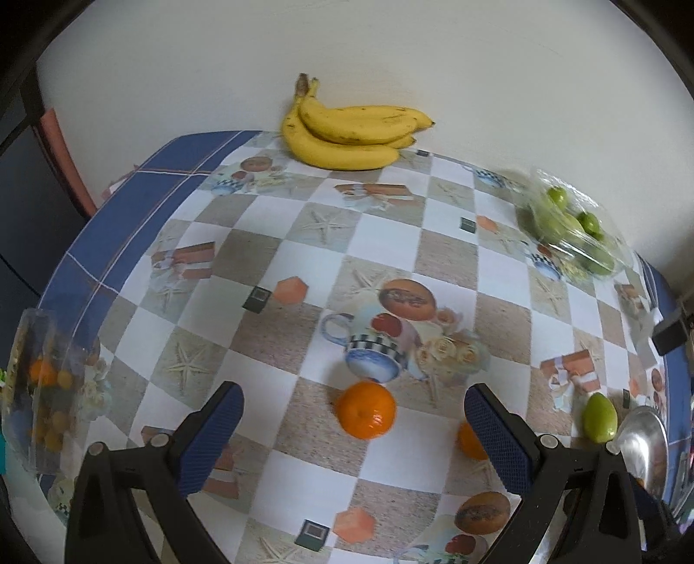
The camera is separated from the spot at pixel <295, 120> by 29.8 centimeters.
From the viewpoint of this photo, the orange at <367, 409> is 15.7 centimeters away.
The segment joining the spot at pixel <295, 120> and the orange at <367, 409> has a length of 36.0 centimeters.
